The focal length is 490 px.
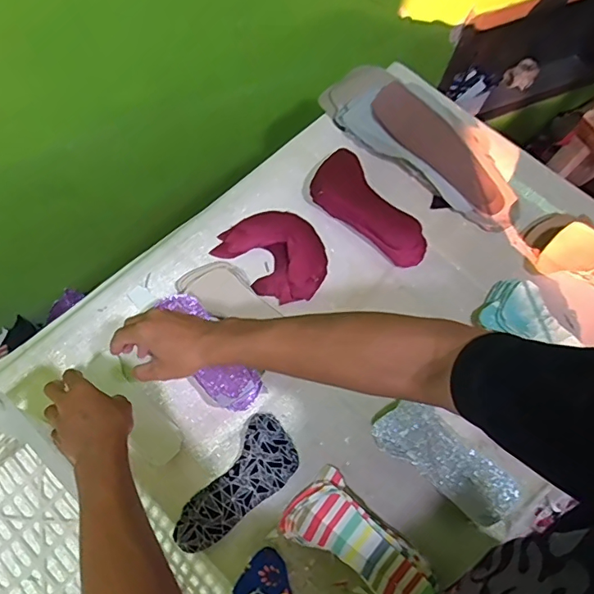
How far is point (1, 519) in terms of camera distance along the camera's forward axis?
20.75 inches

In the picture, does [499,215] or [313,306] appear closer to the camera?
[313,306]

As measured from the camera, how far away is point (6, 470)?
548 millimetres

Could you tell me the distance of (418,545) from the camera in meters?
0.58

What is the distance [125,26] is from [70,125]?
0.20m

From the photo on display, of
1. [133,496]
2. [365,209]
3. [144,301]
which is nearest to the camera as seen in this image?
[133,496]

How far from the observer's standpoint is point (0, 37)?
2.467ft

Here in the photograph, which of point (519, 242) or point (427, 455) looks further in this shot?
point (519, 242)

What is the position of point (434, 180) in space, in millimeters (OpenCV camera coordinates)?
(203, -171, 778)

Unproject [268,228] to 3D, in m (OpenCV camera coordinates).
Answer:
(-0.045, -0.099, 0.727)

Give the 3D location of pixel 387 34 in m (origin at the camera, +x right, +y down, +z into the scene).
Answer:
(0.180, -0.535, 1.078)

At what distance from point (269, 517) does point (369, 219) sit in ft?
1.42

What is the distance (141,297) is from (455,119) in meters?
0.55

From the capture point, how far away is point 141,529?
1.199 ft

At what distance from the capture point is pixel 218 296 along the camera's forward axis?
0.66 meters

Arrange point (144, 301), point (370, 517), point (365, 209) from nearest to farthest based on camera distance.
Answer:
point (370, 517), point (144, 301), point (365, 209)

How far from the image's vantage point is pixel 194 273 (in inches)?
27.28

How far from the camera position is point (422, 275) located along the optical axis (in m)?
0.73

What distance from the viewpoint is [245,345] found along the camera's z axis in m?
0.47

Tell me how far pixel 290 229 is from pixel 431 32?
0.66m

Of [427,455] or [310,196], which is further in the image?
[310,196]

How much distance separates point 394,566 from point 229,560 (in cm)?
18.8

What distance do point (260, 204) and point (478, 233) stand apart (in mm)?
329
